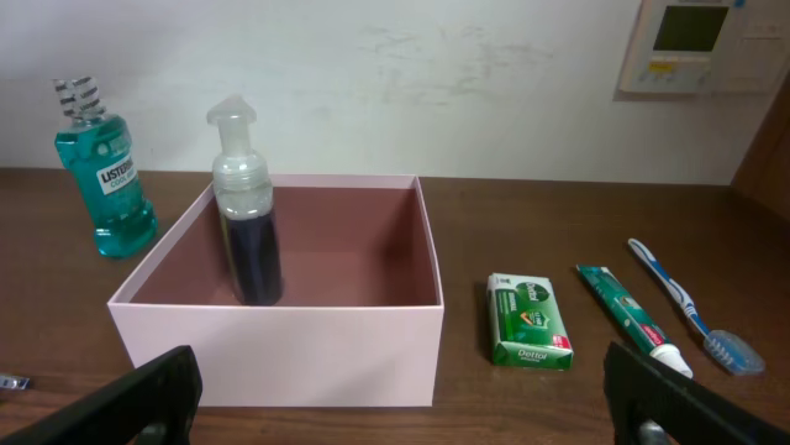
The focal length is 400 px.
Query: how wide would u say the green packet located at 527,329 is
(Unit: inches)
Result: 2.2 inches
